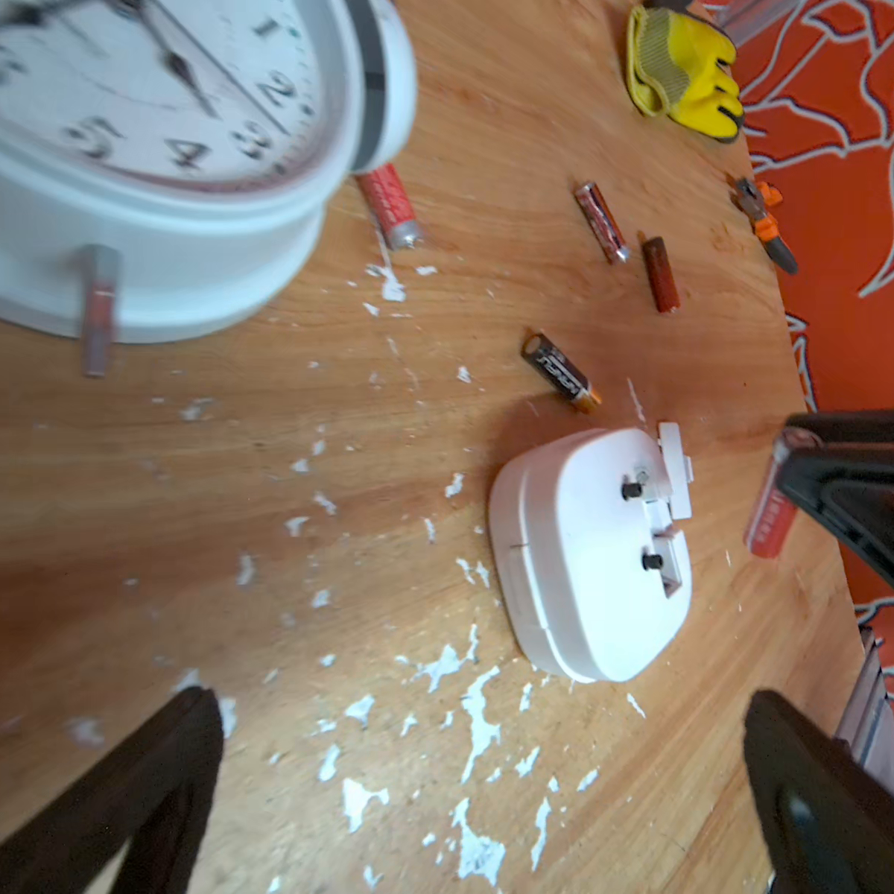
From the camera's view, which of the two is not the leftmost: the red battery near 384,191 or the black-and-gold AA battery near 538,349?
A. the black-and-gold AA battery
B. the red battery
A.
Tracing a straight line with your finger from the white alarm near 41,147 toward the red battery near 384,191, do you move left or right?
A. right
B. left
A.
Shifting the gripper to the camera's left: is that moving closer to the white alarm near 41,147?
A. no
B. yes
B.
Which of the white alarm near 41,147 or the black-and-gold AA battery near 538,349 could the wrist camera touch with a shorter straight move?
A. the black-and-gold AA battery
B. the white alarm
B.
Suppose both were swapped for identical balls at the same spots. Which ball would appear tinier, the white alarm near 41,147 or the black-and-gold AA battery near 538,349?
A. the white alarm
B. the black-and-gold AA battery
B.
